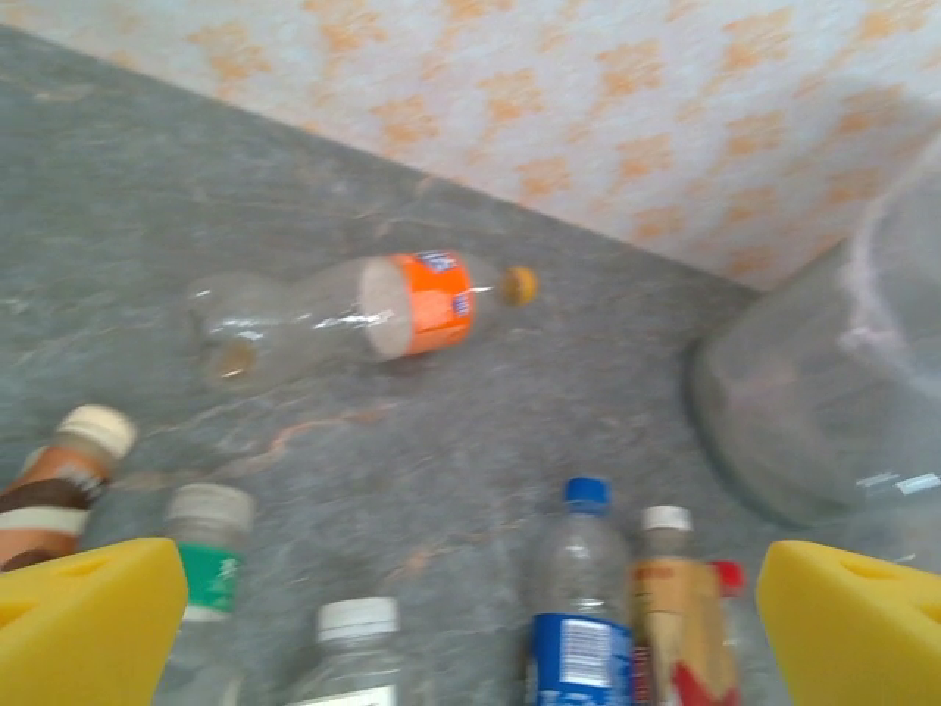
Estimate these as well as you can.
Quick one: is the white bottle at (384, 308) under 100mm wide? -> yes
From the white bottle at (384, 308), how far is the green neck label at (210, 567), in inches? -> Taking depth into account, the white bottle at (384, 308) and the green neck label at (210, 567) are 6.9in apart.
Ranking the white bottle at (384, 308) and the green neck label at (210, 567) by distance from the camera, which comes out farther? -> Of the white bottle at (384, 308) and the green neck label at (210, 567), the one farther from the camera is the white bottle.
